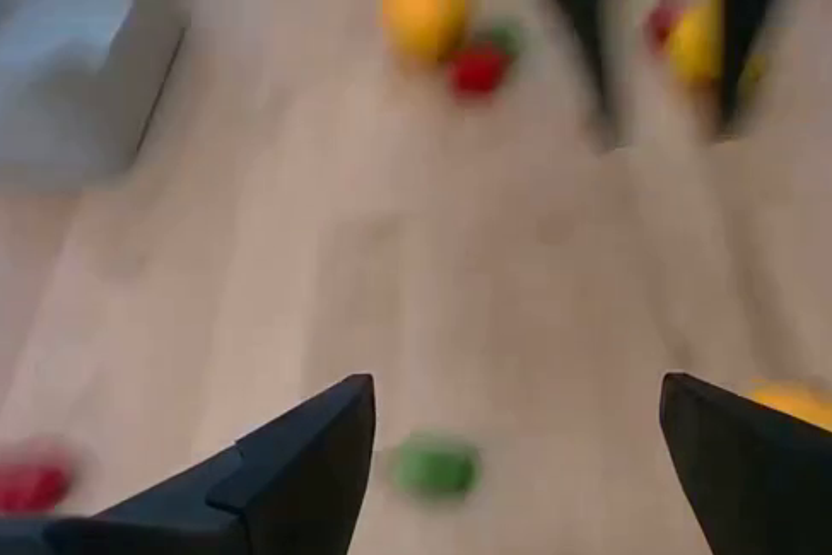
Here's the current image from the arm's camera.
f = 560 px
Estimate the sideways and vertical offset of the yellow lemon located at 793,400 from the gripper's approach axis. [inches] Right: 4.9 inches, down: 2.2 inches
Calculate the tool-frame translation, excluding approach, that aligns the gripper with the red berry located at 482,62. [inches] Left: 0.1 inches, up: 3.4 inches
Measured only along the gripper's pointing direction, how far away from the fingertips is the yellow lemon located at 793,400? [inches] 4.2 inches
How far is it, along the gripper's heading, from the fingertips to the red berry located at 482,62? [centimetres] 30.0 centimetres
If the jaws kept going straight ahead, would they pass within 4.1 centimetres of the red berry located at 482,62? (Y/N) N
